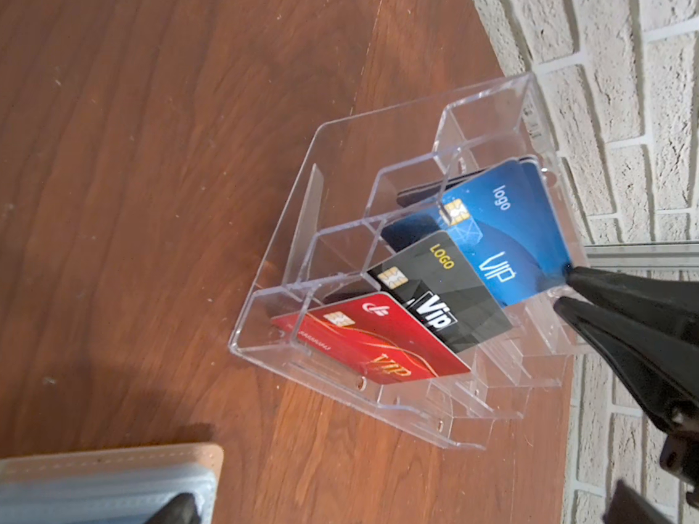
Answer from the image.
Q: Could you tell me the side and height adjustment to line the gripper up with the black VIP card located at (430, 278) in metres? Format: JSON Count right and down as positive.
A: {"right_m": 0.009, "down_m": -0.011}
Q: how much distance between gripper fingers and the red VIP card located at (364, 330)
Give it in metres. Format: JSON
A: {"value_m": 0.083}
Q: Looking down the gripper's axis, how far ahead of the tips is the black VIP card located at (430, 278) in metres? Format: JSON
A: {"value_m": 0.081}
